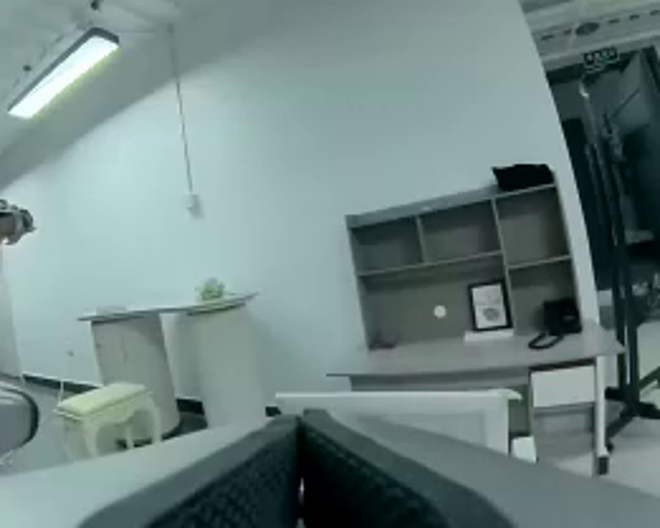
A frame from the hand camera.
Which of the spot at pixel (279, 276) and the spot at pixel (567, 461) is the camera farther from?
the spot at pixel (279, 276)

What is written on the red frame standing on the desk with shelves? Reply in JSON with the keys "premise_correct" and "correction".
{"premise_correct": false, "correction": "The frame standing on the desk is black, not red, and any writing in it is too blurry to read."}

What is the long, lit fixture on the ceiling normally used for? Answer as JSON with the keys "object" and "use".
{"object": "ceiling light", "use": "lighting up the room"}

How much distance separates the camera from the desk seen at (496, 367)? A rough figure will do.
about 4 feet

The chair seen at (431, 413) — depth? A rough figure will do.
about 2 feet

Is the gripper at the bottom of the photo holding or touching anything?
No, the gripper does not appear to be holding anything; its fingers are just close together.

